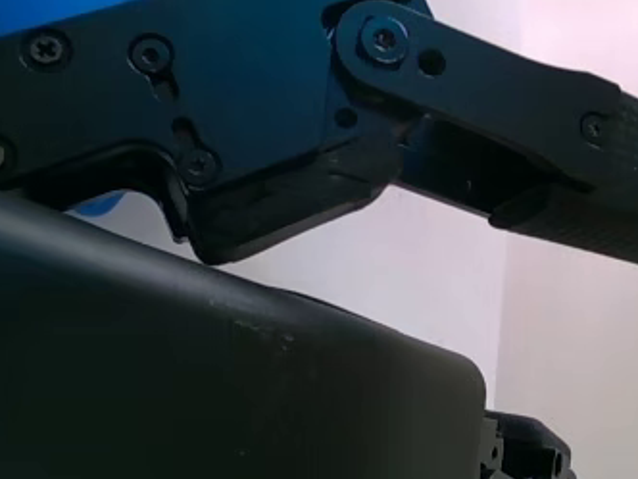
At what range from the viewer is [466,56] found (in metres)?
0.085

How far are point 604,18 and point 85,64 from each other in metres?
0.777

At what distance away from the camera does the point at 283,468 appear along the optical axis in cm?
7.2

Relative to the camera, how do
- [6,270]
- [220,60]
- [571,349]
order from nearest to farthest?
[6,270]
[220,60]
[571,349]

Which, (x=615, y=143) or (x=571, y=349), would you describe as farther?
(x=571, y=349)

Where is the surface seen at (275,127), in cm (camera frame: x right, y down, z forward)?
(-0.5, -1.2, 8.3)

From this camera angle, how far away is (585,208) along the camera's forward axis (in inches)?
3.44

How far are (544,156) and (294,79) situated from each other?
0.097ft

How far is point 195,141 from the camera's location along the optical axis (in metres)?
0.082

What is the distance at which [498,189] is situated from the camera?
9.4 cm

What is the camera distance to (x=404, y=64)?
3.29 inches

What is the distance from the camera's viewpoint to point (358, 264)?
41.2 cm

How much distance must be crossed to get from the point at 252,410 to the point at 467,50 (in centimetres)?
4.6

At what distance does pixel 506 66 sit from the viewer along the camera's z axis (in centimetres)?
8.5

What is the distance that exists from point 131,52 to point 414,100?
0.099ft

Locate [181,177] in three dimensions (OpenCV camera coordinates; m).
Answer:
(-0.014, -0.007, 0.081)

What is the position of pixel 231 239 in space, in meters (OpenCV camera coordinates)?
(-0.009, 0.000, 0.086)

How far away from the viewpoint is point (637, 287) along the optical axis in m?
0.613

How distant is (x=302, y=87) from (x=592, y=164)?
0.114 ft

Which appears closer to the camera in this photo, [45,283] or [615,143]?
[45,283]

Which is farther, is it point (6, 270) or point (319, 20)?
point (319, 20)

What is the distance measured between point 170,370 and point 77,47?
35 millimetres

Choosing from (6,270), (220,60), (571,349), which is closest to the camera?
(6,270)
